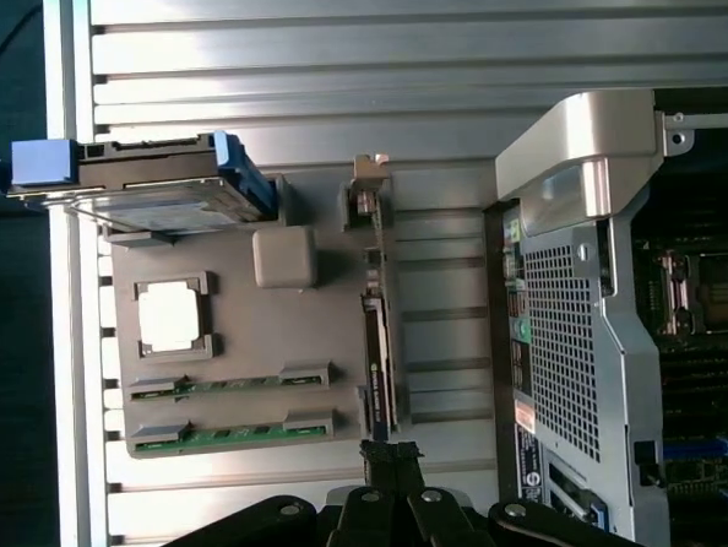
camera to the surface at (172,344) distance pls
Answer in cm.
35.5 cm
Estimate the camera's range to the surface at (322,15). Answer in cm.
39.0 cm
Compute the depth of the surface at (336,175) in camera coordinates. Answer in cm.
37.8 cm
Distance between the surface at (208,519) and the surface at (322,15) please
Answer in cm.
40.9 cm
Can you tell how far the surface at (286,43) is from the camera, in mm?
388 mm
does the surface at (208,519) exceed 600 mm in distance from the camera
No
